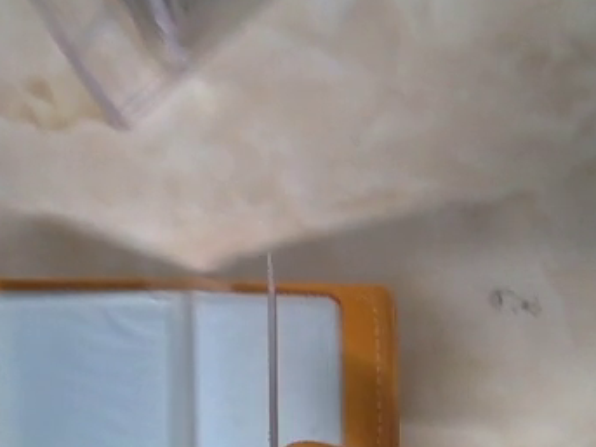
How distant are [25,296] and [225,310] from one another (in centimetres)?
6.1

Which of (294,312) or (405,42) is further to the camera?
(405,42)

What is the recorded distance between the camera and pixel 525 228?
0.642 ft

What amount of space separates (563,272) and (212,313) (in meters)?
0.10

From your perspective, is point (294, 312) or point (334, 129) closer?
point (294, 312)

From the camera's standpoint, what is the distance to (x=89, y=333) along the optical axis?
203mm

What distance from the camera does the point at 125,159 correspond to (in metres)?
0.24

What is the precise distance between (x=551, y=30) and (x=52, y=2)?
0.17m

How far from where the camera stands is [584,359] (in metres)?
0.19

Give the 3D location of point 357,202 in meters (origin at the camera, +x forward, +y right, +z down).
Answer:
(0.211, 0.018, -0.006)

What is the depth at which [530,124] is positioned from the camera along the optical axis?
19.7cm

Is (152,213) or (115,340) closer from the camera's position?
(115,340)

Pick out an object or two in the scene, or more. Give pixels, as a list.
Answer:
- thin card (273,399)

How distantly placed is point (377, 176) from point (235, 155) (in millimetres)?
48

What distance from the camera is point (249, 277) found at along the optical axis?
22.0cm

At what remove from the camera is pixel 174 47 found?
22.3cm

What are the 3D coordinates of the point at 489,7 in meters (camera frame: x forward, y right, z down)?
(0.202, 0.055, -0.062)

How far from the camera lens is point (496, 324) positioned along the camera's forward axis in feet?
0.64
